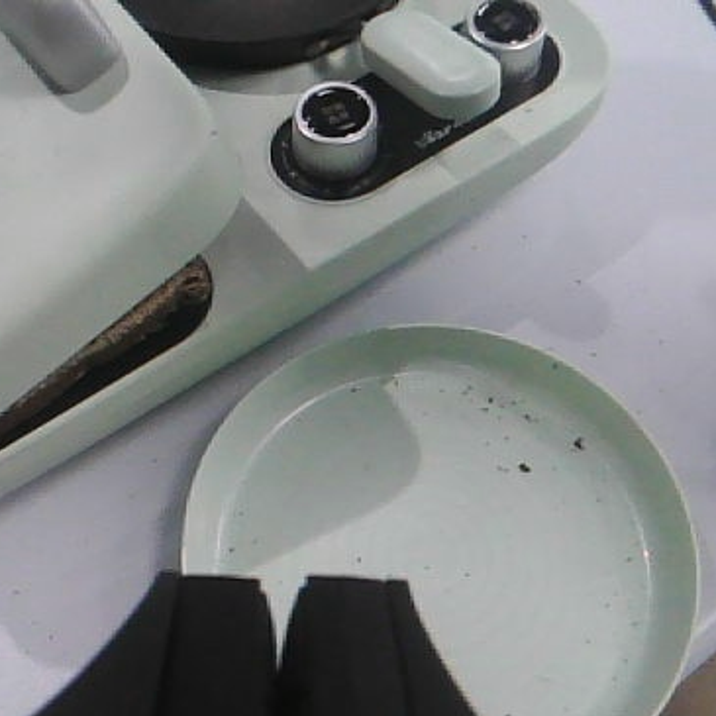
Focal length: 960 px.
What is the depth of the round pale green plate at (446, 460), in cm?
34.7
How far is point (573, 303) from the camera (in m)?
0.419
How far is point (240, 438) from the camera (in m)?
0.381
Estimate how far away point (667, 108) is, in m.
0.464
